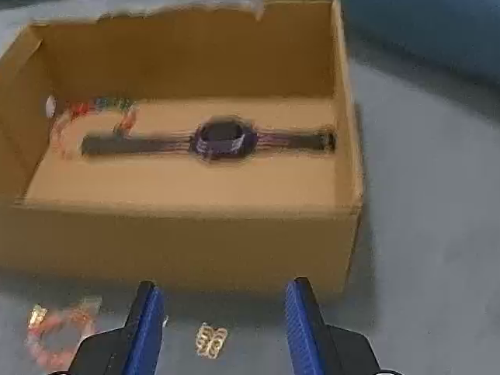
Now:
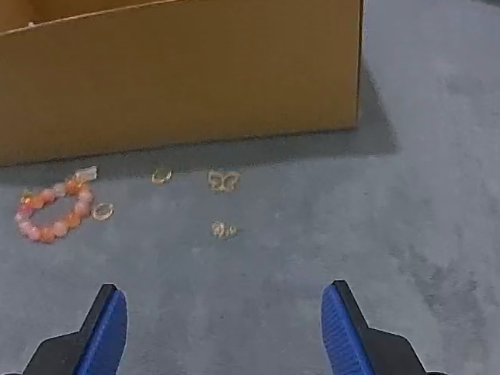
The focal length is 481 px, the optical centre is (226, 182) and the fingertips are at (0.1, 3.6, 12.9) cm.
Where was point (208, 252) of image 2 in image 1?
out of view
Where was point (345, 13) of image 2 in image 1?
[340, 237]
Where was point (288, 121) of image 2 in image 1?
[278, 290]
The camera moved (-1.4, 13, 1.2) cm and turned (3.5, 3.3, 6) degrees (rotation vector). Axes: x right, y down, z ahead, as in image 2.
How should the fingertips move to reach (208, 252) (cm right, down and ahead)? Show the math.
In image 1: out of view, so can't triangulate
Estimated depth: about 26.7 cm
Right of the camera = (x - centre x) * depth / focal length = (208 - 226) * 26.7 / 481 = -1.0 cm
Down from the camera = (y - centre y) * depth / focal length = (252 - 182) * 26.7 / 481 = 3.9 cm
Offset = (right, down, depth) - fingertips = (-1.0, 3.9, 26.7) - (0.1, 3.6, 12.9) = (-1.1, 0.3, 13.8) cm
Between the fingers? no
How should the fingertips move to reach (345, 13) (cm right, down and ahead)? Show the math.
In image 1: (340, 237)
Lens distortion: large, but it has little effect on this depth
Without the rotation = (340, 237) rotated by (-3.5, -3.3, -6) degrees = (319, 255)
Shift in y = 255 - 13 = 242 px
Pixels from centre = 255 - 182 = 73 px
Depth = (focal length * move down - pixels from centre * move ahead) / shift = (481 * 13 - 73 * 1.2) / 242 = (6253 - 87.6) / 242 = 6165.4 / 242 = 25.5 cm
Right of the camera: about 6.7 cm
Down from the camera: about -9.6 cm
Offset = (right, down, depth) - fingertips = (6.7, -9.6, 25.5) - (0.1, 3.6, 12.9) = (6.6, -13.2, 12.6) cm
Between the fingers? no
